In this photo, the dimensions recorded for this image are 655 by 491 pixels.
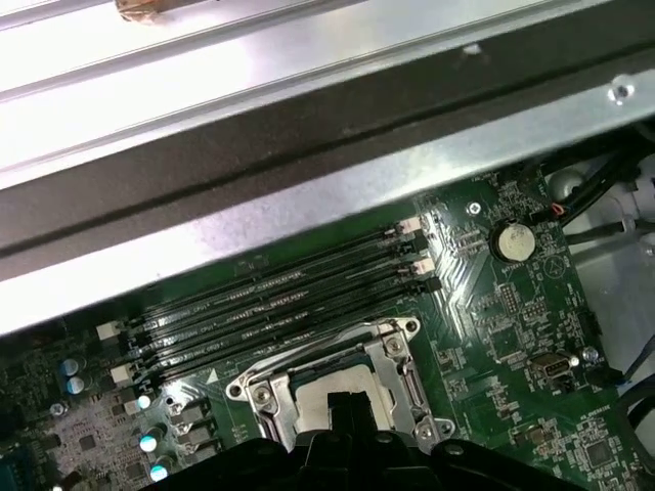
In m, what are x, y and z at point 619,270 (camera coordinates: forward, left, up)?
(0.234, -0.172, -0.012)

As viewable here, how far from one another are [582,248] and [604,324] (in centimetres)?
4.5

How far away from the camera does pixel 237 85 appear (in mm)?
228

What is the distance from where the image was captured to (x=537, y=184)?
217 mm

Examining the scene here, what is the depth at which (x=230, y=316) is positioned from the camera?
201mm

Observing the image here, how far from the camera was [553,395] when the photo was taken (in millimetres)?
214

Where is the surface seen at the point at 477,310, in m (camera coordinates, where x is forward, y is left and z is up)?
(0.212, -0.080, -0.032)

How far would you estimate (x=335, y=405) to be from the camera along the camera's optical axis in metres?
0.138

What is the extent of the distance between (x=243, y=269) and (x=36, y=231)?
0.149 meters

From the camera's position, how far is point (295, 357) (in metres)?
0.200

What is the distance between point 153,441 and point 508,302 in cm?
19.0

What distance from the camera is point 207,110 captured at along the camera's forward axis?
8.92 inches

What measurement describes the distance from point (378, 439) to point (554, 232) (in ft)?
0.533

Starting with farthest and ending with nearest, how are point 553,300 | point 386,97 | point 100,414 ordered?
point 553,300
point 100,414
point 386,97

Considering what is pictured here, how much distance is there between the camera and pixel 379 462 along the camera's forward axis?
0.335ft

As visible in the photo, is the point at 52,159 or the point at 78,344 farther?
the point at 52,159

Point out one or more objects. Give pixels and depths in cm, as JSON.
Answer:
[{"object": "case wall", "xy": [308, 133], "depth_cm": 5.6}]
